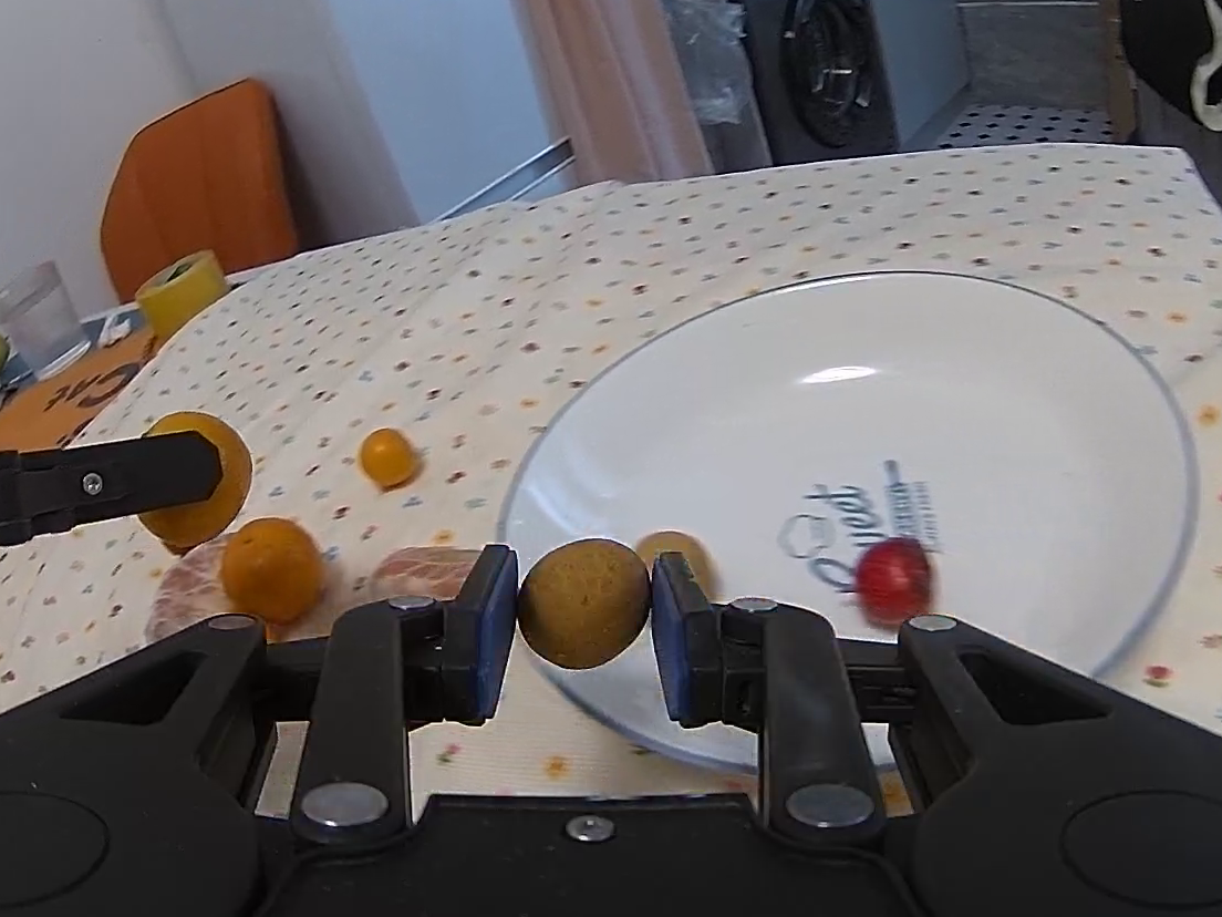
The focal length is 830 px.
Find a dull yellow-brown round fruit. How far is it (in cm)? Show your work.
Location: (583, 603)
Opposite edges: (584, 539), (584, 669)
Apparent span = 669 − 539 = 130 px
True span ≈ 2.1 cm
Distance from the camera = focal length × true span / apparent span = 830 × 2.1 / 130 = 13.4 cm
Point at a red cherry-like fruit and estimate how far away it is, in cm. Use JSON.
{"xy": [893, 577], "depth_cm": 20.2}
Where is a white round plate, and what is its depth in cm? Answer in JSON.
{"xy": [1065, 348], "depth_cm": 24.3}
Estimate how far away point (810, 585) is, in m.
0.235
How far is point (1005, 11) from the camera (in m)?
2.239
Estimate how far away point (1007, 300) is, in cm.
26.5
